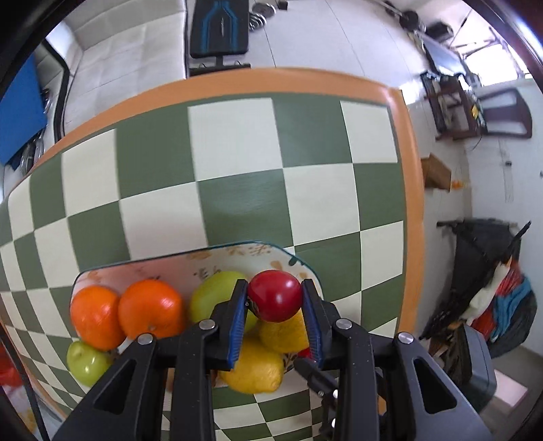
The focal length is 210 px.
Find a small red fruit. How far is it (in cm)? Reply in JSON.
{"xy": [275, 295], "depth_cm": 11.0}
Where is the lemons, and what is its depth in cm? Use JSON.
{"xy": [253, 368], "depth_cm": 14.4}
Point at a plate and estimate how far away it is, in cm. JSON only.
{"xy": [238, 253], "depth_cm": 16.9}
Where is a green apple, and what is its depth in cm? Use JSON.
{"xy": [212, 297], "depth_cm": 13.8}
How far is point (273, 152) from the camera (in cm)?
18.6
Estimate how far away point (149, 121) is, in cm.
15.3
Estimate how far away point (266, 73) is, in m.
0.171
